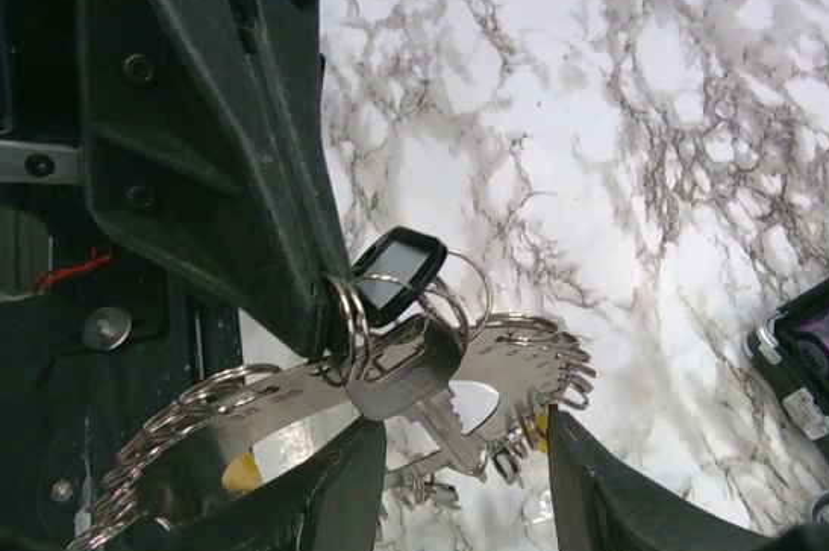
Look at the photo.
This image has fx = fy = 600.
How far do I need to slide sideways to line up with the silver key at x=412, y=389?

left 1.1 cm

